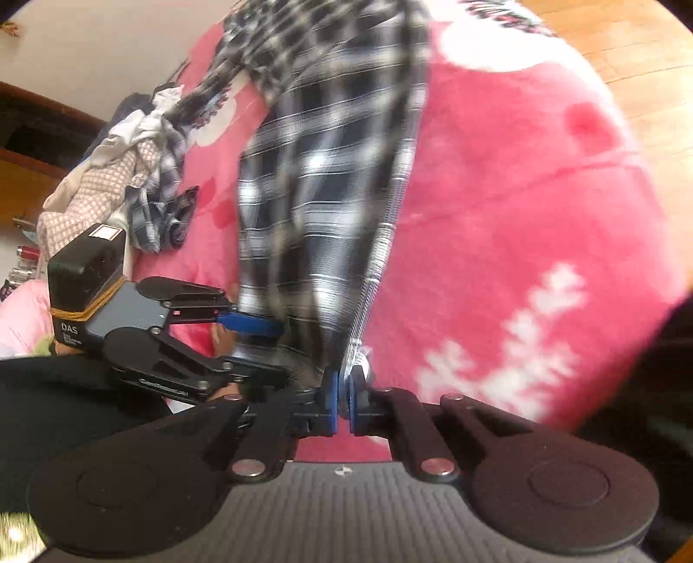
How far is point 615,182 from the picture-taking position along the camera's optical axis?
6.24 inches

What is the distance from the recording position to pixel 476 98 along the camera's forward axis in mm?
214

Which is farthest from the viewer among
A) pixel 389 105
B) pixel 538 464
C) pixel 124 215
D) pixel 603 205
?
pixel 124 215

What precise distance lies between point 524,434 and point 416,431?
0.028 metres

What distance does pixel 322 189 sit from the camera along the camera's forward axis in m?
0.256

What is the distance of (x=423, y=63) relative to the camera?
230mm

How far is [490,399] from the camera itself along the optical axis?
7.54 inches

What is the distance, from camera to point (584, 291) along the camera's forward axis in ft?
0.544

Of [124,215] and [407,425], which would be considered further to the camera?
[124,215]

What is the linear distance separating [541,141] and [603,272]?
10.3 centimetres

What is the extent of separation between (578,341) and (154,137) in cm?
69.5

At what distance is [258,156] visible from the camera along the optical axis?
325 millimetres

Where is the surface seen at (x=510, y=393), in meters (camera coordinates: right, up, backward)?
(0.106, -0.063, -0.185)

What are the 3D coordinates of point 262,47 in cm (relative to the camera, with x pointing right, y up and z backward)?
(-13.5, 40.2, -40.1)

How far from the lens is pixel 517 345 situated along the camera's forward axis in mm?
187

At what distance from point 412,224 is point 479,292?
7.2cm

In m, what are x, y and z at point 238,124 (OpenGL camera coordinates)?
(-0.158, 0.251, -0.413)

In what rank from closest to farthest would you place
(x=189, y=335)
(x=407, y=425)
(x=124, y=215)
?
(x=407, y=425)
(x=189, y=335)
(x=124, y=215)

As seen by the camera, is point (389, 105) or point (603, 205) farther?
point (389, 105)

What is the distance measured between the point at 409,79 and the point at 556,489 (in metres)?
0.296

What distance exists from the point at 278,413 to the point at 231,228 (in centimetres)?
33.8

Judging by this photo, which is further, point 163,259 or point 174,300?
point 163,259

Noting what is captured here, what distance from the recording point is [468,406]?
3.39 inches
